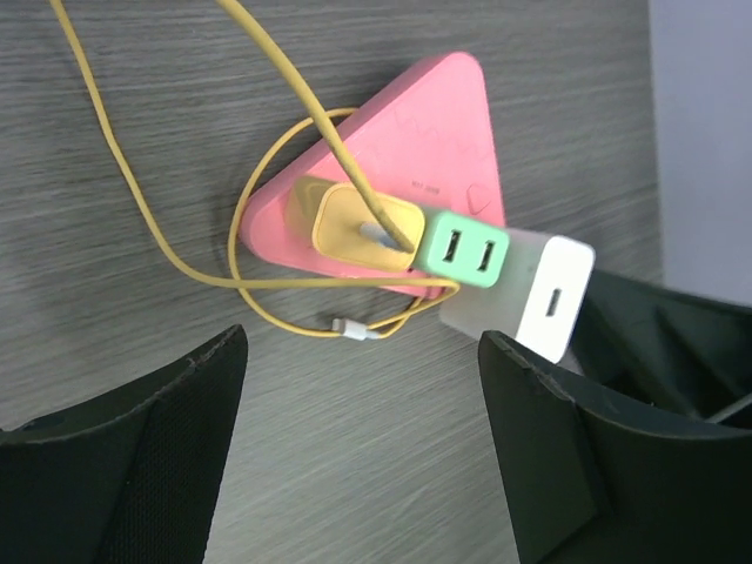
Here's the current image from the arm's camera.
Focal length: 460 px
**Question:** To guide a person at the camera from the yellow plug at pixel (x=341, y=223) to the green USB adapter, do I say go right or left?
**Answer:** Right.

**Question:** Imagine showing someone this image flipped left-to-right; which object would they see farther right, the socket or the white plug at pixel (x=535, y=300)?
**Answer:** The socket.

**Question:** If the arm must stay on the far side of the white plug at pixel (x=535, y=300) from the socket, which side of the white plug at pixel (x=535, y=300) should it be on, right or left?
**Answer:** Right.

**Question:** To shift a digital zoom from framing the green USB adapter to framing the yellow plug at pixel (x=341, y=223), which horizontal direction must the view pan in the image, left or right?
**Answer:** Left.

